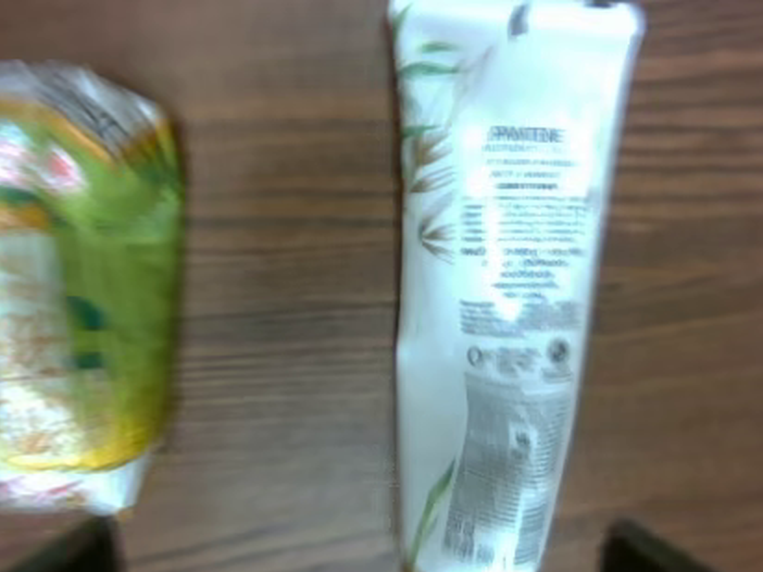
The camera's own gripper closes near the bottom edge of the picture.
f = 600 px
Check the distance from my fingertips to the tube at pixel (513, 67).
That's about 0.159 metres.
